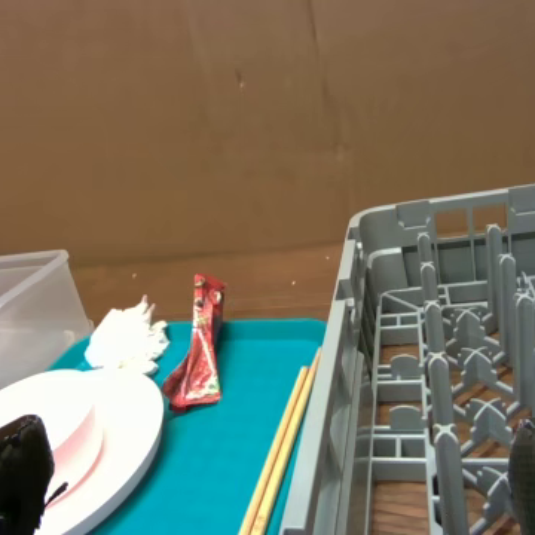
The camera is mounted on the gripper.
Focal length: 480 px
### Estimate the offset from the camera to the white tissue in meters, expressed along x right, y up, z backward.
(-0.149, -0.078, -0.480)

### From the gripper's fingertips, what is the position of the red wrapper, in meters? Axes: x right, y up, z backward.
(-0.073, -0.067, -0.312)

